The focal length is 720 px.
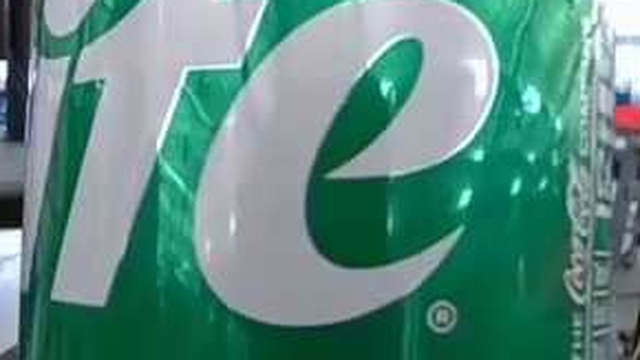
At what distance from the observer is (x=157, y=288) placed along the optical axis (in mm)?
60

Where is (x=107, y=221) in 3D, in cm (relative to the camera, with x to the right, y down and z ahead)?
(-1.9, 0.4, 6.2)

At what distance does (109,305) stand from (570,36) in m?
0.047

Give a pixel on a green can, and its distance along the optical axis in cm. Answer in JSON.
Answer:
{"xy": [316, 228], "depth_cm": 5.8}

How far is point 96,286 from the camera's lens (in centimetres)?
6.2

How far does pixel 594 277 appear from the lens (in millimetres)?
68

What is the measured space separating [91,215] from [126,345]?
12mm

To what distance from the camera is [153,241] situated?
6.0 centimetres

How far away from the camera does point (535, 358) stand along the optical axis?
6.3 cm

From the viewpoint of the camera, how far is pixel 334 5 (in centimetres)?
6.0

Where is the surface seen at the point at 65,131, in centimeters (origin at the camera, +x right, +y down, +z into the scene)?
(-2.4, -0.5, 6.6)

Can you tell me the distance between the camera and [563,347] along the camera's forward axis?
0.065 metres

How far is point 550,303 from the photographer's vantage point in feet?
0.211

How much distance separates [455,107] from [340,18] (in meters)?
0.012
